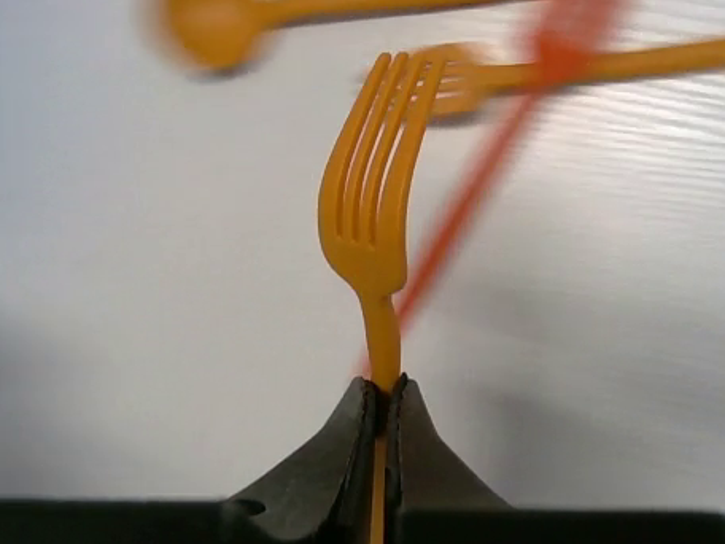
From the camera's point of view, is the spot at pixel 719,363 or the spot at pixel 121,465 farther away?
The spot at pixel 121,465
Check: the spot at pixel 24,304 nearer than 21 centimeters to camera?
No
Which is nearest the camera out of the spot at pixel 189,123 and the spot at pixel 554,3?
The spot at pixel 554,3
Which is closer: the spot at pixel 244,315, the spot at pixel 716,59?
The spot at pixel 716,59
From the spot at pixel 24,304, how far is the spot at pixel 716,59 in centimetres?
30.5 centimeters
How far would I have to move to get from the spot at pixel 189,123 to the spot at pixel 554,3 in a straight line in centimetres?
14.7 centimeters
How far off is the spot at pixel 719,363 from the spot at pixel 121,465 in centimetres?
25.9 centimeters
